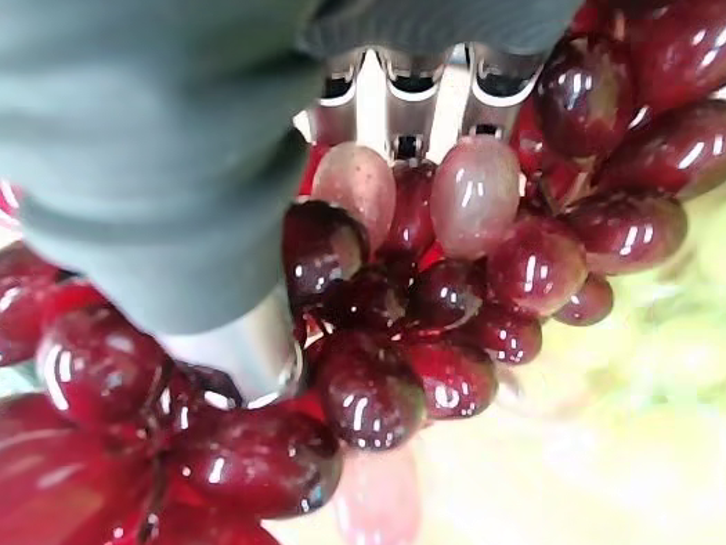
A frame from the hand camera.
The camera's distance to point <295, 433> comes out to 80mm.
From where the picture was taken, point <566, 480> is about 182mm away.
The real-world distance between point <581, 98> and point <581, 152> is approximately 14mm.
The offset in depth of point <419, 210> relative to point <369, 393> is 26mm.
As far as I can tell, point <581, 152> is 108mm from the camera.
